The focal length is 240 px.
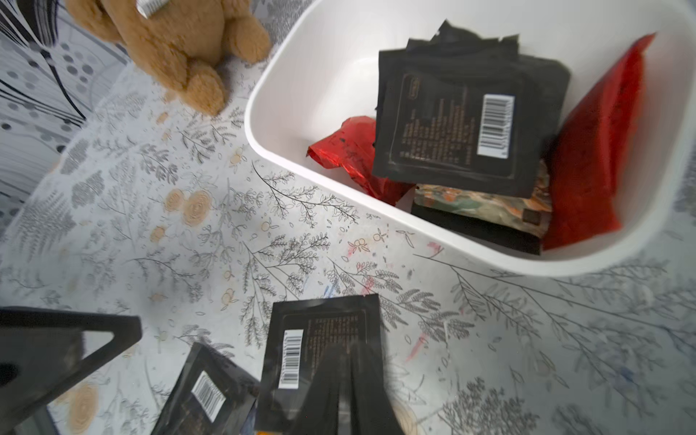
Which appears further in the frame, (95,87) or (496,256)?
(95,87)

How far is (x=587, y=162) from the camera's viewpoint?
0.125m

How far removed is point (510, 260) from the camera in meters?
0.106

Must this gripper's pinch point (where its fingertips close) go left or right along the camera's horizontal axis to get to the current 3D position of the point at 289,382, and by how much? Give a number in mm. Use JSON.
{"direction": "left", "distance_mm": 40}

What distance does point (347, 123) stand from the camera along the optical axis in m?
0.202

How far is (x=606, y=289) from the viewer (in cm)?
14.4

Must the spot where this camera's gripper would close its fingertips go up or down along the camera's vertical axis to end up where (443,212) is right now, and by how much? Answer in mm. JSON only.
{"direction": "up", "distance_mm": 54}

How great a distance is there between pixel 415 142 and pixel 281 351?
170 millimetres

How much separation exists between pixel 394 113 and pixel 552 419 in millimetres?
186

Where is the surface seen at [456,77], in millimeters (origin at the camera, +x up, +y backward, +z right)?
(82, -152, 70)

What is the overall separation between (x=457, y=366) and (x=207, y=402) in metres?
0.192

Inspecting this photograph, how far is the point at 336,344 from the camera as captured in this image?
0.174 metres

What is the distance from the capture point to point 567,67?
0.539ft

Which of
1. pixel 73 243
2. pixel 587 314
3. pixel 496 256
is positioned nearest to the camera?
pixel 496 256

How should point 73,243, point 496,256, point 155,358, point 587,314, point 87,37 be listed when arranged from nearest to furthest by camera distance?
point 496,256
point 587,314
point 155,358
point 73,243
point 87,37

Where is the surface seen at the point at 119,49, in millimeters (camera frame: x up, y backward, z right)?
(305, -474, -440)

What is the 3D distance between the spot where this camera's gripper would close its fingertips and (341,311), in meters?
0.092

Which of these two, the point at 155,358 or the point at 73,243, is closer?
the point at 155,358

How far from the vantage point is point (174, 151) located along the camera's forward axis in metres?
0.316

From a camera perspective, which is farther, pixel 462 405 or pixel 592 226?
pixel 462 405

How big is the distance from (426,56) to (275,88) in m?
0.122

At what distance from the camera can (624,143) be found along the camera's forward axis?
115 millimetres

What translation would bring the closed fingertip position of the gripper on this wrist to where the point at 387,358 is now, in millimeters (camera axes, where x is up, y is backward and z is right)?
(-40, -73, 29)

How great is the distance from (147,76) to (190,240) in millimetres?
320

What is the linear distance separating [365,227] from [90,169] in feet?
1.435

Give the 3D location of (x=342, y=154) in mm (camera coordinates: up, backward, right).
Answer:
(42, -176, -2)

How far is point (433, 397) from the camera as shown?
15.3 cm
